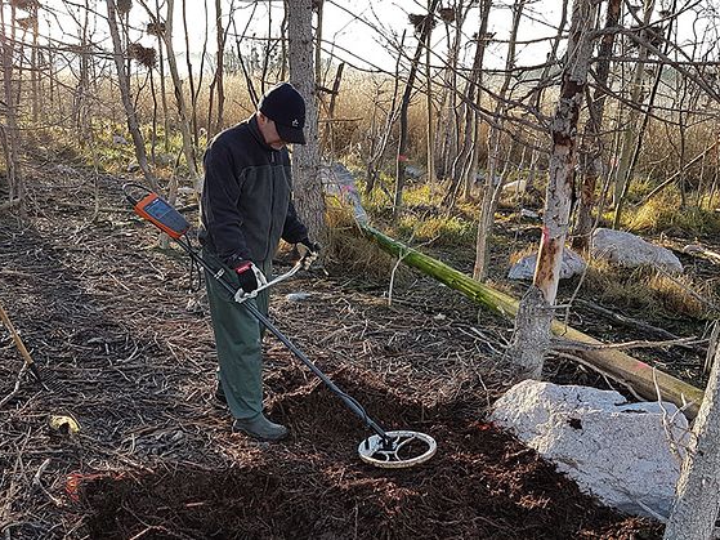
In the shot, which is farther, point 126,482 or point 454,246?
point 454,246

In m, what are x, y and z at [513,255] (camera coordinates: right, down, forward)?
(1.51, -0.14, 6.68)

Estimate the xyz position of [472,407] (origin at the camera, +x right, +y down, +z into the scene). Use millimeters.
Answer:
(596, 732, 3619)

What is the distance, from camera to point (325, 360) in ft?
13.8

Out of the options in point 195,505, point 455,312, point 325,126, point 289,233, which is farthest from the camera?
point 325,126

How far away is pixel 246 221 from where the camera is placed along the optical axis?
3.30 meters

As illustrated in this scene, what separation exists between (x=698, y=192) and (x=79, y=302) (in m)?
7.75

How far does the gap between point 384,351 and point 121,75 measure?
307 centimetres

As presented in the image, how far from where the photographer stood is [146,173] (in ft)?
19.5

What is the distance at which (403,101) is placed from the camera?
7.45 metres

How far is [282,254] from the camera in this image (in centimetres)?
633

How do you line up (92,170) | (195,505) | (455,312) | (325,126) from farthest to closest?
1. (92,170)
2. (325,126)
3. (455,312)
4. (195,505)

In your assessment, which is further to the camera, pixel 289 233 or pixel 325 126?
pixel 325 126

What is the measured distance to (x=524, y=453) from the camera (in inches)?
120

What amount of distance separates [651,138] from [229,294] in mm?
9206

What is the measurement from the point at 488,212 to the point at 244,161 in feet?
8.28

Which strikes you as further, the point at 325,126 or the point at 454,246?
the point at 325,126

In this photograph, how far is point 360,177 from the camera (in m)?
10.4

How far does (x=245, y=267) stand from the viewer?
9.91ft

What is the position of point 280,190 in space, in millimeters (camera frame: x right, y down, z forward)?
(-393, -394, 3382)

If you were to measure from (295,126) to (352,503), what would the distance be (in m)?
1.65

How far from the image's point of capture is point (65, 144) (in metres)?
11.7

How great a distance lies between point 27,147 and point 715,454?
10.2m
